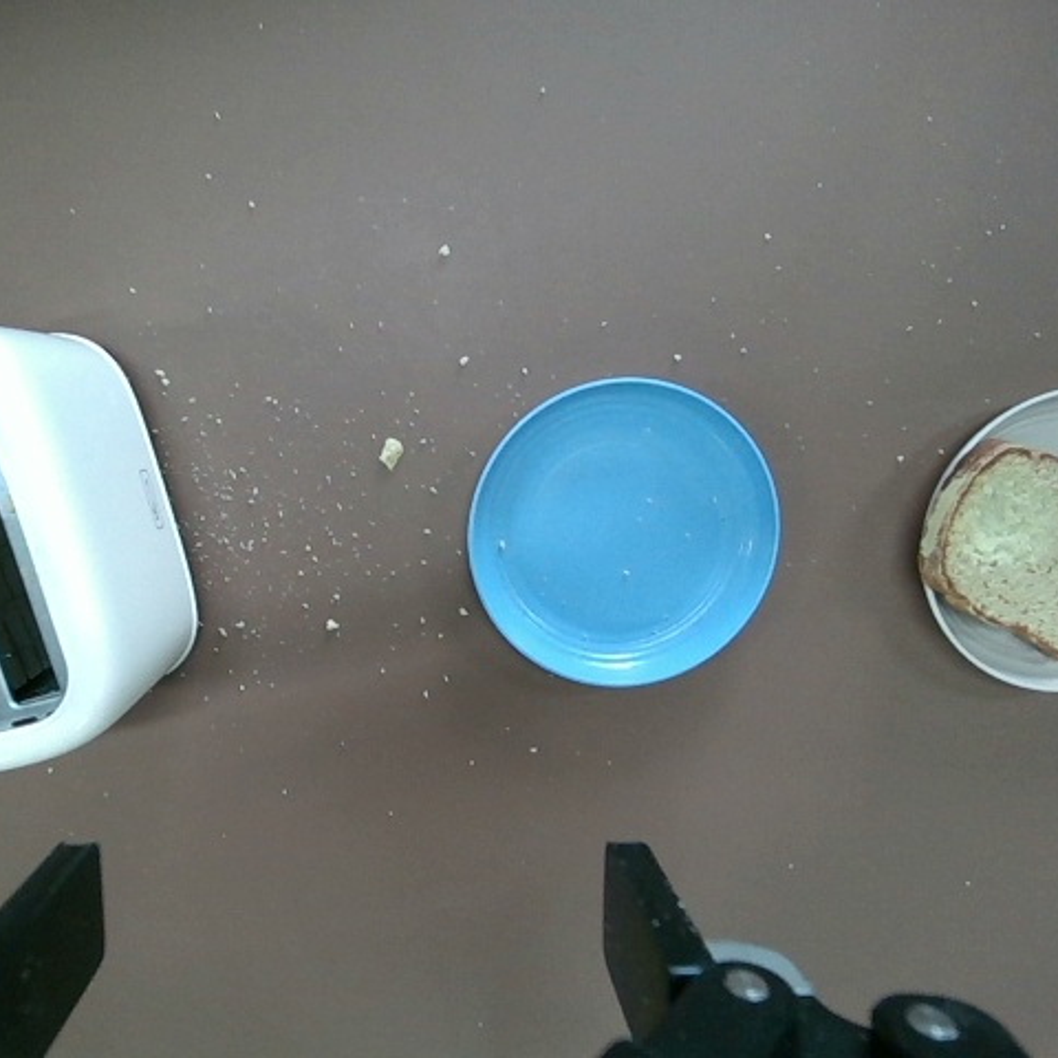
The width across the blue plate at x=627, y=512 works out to 198 mm.
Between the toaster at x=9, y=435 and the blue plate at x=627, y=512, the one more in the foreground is the toaster.
